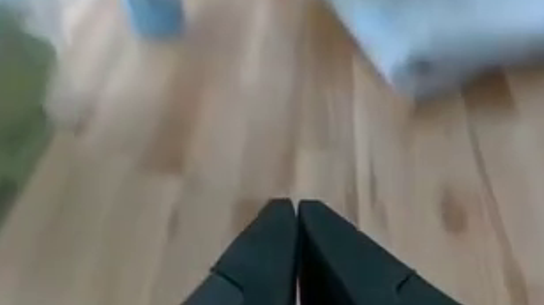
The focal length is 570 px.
(1) What's the camera's distance to the surface at (90, 219)?
Solution: ~41.0 cm
(2) So how far is the surface at (541, 103) from the surface at (115, 214)?
Solution: ~35.5 cm
(3) Measured from the camera, is the surface at (541, 103) farther than the surface at (115, 214)? Write 1 for yes and 0 for no.
Solution: 1
(4) What's nearer the camera in this picture, the surface at (110, 265) or the surface at (343, 71)?
Solution: the surface at (110, 265)
(5) What is the distance between the surface at (110, 265) and the surface at (234, 43), measured point to point?
Solution: ~27.2 cm
(6) From the surface at (541, 85), how far is the surface at (90, 219)?
Solution: ~38.7 cm
